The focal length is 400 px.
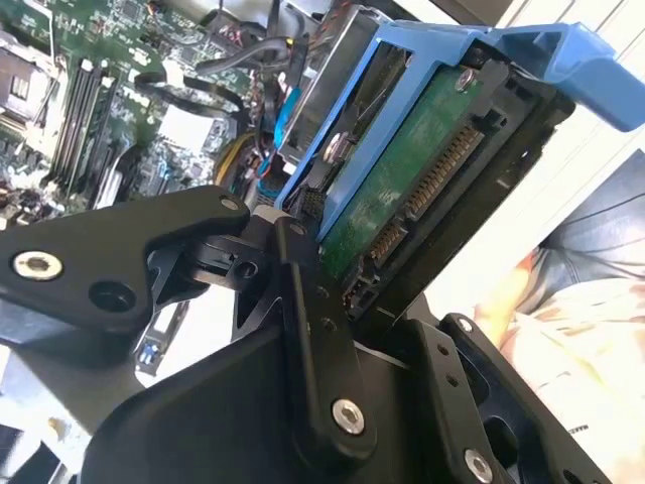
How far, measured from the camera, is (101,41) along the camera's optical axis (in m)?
0.37

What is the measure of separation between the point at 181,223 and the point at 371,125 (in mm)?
70

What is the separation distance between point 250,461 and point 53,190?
474 millimetres

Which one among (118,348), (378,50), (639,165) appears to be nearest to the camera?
(118,348)

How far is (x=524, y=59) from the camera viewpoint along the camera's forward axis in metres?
0.08

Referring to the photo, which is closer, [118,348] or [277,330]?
[118,348]

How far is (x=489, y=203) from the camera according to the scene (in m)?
0.09

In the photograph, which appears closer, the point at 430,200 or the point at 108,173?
the point at 430,200

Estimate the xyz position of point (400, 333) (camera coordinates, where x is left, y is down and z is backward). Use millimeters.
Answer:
(-21, 25, -108)

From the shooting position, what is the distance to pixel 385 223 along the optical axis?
10.1 cm

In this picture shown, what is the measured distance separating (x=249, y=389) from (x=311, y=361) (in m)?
0.01

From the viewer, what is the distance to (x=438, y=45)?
104 millimetres

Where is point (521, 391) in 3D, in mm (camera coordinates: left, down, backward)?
(-49, 37, -97)

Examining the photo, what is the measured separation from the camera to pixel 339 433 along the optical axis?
60 millimetres

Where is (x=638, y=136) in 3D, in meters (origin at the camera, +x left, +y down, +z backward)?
(-0.360, -0.119, -0.448)

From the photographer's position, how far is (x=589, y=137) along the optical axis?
0.45m

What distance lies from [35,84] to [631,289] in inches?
36.66

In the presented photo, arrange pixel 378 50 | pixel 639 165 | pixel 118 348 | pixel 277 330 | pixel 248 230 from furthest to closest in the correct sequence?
pixel 639 165 → pixel 378 50 → pixel 248 230 → pixel 277 330 → pixel 118 348

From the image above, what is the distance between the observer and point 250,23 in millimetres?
361

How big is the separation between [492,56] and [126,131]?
41.3 centimetres

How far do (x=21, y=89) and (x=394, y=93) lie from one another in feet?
1.42

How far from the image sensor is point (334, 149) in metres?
0.15
